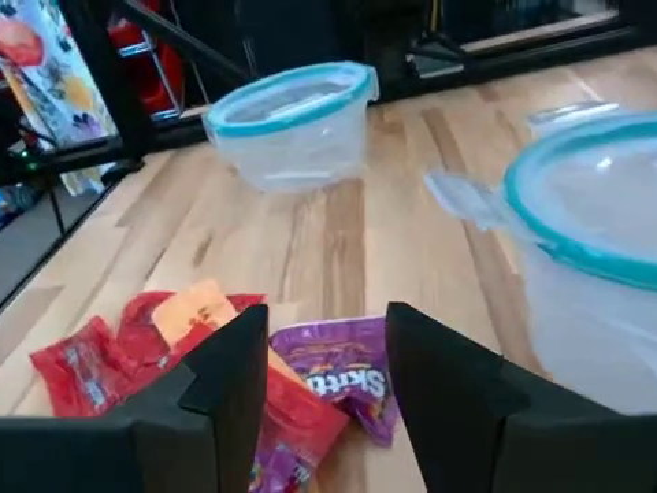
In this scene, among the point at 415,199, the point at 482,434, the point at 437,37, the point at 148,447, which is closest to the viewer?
the point at 148,447

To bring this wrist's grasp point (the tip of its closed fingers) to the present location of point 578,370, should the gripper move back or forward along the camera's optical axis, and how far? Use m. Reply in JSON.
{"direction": "forward", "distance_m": 0.107}

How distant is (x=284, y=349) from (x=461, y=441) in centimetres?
18.0

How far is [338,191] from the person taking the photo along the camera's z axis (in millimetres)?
412

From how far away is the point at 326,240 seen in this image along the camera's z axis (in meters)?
0.350

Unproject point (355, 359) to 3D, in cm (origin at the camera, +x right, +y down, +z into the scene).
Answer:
(1.3, 5.8, 22.9)

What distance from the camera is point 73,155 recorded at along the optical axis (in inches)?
25.49

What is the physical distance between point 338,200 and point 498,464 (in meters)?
0.343

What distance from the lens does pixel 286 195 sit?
1.397 ft

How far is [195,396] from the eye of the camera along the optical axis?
6.1 cm

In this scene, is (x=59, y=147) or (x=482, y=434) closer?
(x=482, y=434)

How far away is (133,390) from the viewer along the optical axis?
0.235 meters

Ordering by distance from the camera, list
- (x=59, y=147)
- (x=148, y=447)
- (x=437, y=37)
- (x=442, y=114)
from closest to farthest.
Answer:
(x=148, y=447)
(x=442, y=114)
(x=437, y=37)
(x=59, y=147)

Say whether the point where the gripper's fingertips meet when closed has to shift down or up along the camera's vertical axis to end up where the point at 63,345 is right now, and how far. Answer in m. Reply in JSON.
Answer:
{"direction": "down", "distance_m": 0.052}

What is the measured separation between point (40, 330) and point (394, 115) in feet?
1.392

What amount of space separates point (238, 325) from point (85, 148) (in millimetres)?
688

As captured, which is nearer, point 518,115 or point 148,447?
point 148,447

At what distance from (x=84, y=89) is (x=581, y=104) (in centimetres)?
227.6

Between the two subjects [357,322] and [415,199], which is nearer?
[357,322]

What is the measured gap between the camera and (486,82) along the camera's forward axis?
0.544 meters

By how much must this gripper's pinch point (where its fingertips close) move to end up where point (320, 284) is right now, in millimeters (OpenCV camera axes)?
(-6, 7, 198)

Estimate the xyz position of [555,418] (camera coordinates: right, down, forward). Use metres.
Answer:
(0.029, 0.022, 0.059)

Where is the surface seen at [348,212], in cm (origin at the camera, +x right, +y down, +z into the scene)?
(1.6, -2.8, 37.7)

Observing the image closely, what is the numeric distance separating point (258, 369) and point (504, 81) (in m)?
0.543

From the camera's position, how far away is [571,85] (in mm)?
486

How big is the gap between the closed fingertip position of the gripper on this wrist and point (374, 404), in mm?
116

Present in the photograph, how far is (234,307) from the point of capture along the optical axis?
0.293 m
